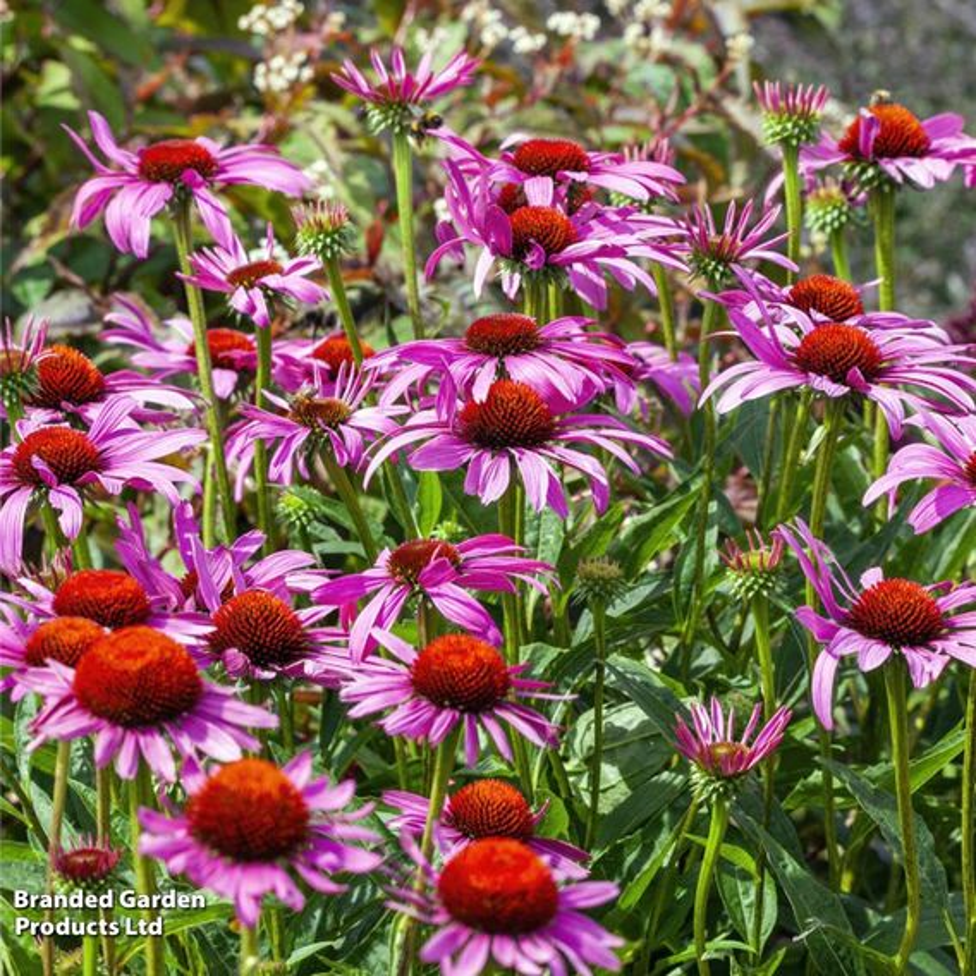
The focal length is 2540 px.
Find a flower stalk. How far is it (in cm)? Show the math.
Position in the image: (205, 377)
Opposite edges: (181, 205), (229, 538)
Size in the image = √((229 − 181)² + (538 − 205)²) = 336 px
Real size ≈ 12.8 cm
Depth = focal length × real size ÷ size in the image = 2540 × 12.8 ÷ 336 = 96.8 cm
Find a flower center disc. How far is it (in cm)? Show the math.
Position in the image: (138, 679)
Opposite edges: (74, 676), (201, 681)
Size in the image = √((201 − 74)² + (681 − 676)²) = 127 px
Real size ≈ 3.6 cm
Depth = focal length × real size ÷ size in the image = 2540 × 3.6 ÷ 127 = 72.0 cm
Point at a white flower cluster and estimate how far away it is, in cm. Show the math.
Position in the image: (282, 73)
Opposite edges: (255, 81), (310, 66)
Size in the image = √((310 − 255)² + (81 − 66)²) = 57 px
Real size ≈ 3.4 cm
Depth = focal length × real size ÷ size in the image = 2540 × 3.4 ÷ 57 = 151.5 cm
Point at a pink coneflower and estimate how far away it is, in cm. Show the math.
Position in the image: (518, 445)
Opposite edges: (387, 439), (669, 452)
Size in the image = √((669 − 387)² + (452 − 439)²) = 282 px
Real size ≈ 9.5 cm
Depth = focal length × real size ÷ size in the image = 2540 × 9.5 ÷ 282 = 85.6 cm
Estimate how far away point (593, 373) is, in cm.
90.0
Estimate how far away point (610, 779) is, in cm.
95.7
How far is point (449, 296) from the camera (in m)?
1.308
